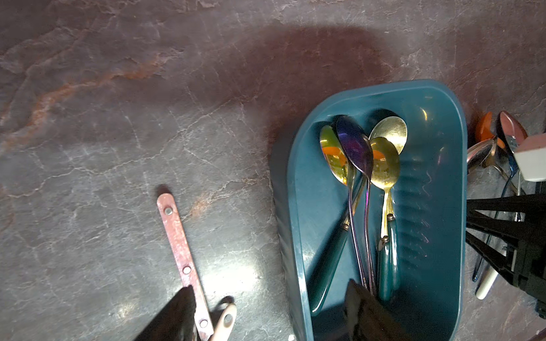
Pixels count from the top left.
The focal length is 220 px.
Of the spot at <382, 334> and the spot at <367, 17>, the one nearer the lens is the spot at <382, 334>.
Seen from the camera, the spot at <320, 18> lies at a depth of 7.7 inches.
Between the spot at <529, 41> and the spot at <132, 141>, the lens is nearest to the spot at <132, 141>.
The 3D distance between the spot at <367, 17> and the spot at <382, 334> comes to 9.4 inches.
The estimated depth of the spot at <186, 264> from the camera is 6.7 inches.
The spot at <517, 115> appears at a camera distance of 12.7 inches.
